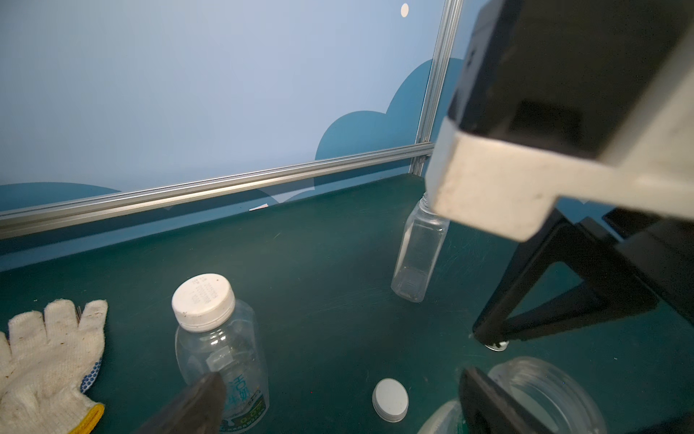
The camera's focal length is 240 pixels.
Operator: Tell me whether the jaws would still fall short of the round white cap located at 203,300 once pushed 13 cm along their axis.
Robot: No.
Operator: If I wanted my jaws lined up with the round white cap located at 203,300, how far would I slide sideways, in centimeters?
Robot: Roughly 9.2 cm to the left for the round white cap located at 203,300.
